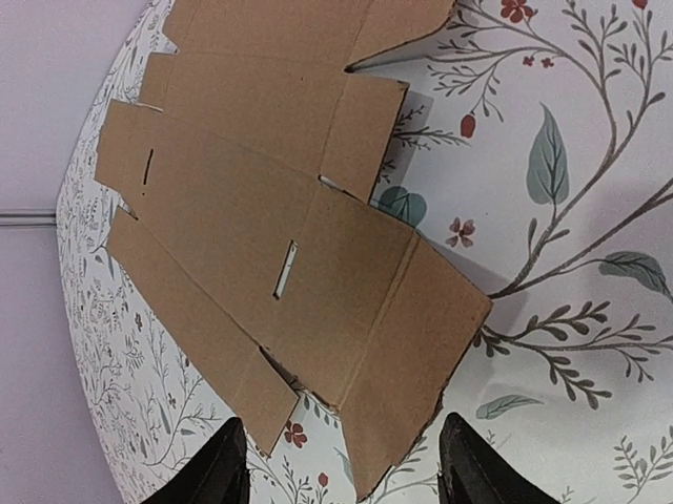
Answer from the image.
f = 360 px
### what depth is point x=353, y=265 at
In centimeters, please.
14.4 centimeters

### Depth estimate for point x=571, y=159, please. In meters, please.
0.094 meters

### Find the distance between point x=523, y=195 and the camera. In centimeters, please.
10.5 centimeters

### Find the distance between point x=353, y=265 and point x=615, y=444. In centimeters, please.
12.2 centimeters

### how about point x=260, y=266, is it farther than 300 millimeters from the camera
no

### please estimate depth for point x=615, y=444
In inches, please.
3.3 inches

